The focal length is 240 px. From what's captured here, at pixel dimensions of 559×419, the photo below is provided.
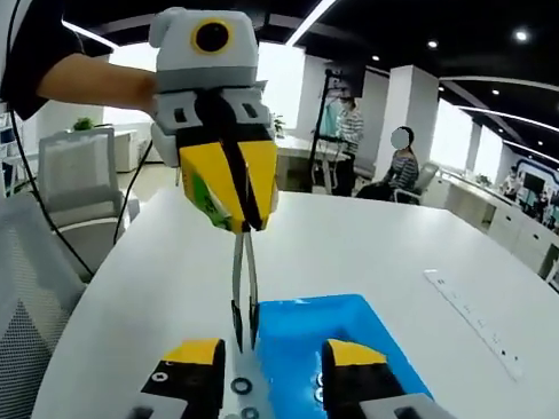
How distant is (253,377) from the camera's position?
0.617ft

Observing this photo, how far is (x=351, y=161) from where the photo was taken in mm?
2492

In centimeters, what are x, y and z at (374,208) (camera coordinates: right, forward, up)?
(30.7, 74.7, 0.6)

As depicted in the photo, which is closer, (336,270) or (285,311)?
(285,311)

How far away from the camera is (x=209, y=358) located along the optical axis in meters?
0.08

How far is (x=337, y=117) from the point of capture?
1.83 meters

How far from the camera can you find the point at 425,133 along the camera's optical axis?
11.830 feet

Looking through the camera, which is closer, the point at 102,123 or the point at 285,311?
the point at 285,311

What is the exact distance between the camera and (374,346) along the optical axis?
205mm

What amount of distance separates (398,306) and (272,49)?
4.57 m

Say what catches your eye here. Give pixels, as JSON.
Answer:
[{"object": "tweezers", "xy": [253, 277]}]

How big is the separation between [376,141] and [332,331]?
480.5 centimetres

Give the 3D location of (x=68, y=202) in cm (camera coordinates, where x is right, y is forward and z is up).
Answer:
(-107.4, 88.4, 7.2)

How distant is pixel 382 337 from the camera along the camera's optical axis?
0.20m

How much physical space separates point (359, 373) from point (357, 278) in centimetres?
31.9

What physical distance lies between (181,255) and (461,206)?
322.2cm

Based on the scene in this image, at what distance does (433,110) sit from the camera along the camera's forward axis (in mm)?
3478

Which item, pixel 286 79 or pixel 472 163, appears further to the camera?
pixel 472 163
